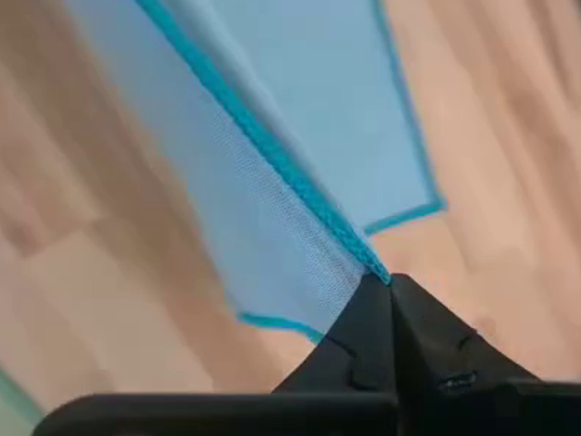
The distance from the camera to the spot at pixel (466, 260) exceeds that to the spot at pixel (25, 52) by 2.3 inches.
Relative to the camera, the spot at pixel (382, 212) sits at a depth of 11.9 inches.
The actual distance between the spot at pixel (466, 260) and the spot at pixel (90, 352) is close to 9.4 inches.
